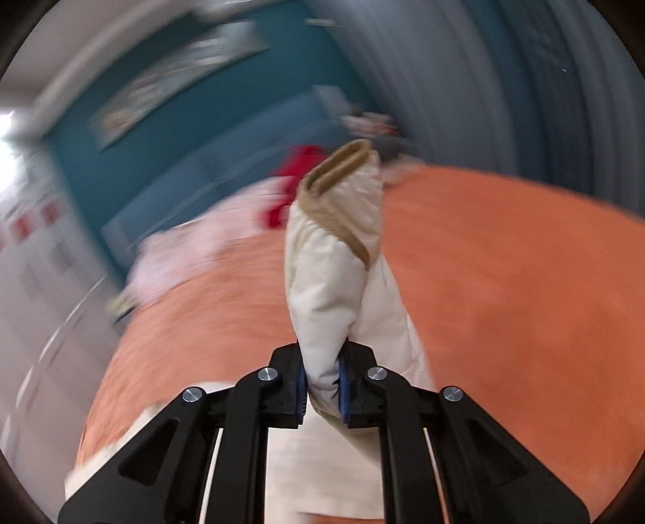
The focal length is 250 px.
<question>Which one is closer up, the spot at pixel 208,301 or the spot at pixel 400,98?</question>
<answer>spot at pixel 208,301</answer>
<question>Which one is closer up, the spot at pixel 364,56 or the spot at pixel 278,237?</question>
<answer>spot at pixel 278,237</answer>
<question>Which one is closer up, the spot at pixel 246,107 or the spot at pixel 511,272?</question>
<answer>spot at pixel 511,272</answer>
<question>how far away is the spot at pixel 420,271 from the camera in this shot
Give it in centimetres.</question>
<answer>46.4</answer>
